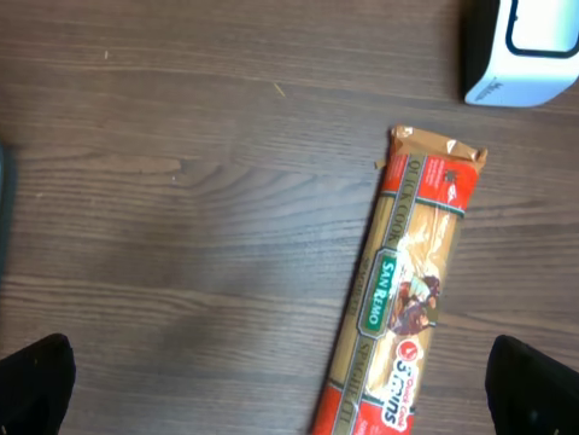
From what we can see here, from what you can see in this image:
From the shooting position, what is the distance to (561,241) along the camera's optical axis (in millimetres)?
414

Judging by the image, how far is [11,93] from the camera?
369 mm

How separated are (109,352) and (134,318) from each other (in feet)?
0.125

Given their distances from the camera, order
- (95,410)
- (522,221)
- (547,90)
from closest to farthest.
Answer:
(95,410) < (547,90) < (522,221)

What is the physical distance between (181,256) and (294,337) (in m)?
0.134

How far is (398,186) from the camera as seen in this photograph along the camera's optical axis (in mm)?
372

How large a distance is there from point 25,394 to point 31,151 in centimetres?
36.5

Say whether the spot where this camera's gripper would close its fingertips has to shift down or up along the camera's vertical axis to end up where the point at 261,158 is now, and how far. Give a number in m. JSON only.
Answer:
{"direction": "up", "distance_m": 0.092}

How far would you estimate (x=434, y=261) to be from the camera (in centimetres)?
35.5

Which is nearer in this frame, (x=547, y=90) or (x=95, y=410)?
(x=95, y=410)

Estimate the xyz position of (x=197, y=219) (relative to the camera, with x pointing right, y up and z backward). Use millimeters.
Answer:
(-89, -2, -377)

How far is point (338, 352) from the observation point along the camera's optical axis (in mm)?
362

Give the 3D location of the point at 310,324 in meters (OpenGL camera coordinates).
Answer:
(0.020, -0.103, -0.379)

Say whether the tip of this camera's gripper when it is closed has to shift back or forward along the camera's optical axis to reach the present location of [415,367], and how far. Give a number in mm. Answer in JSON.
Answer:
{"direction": "forward", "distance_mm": 248}

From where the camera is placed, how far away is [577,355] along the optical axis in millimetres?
405

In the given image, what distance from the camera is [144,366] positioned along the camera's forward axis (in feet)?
1.179

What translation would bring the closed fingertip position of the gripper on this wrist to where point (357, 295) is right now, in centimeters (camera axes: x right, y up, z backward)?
(6.7, -3.8, -27.1)

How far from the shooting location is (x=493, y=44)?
355 mm

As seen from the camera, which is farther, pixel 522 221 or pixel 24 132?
pixel 522 221

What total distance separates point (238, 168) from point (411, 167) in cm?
16.6

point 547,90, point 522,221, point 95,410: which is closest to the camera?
point 95,410

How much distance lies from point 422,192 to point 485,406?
292 mm

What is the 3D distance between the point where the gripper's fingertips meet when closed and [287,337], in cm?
29.2

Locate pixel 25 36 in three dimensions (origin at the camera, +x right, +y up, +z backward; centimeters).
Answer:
(-26.1, 17.8, -37.5)

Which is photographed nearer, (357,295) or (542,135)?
(357,295)

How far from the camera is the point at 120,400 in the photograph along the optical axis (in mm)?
355

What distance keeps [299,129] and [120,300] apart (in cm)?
24.0
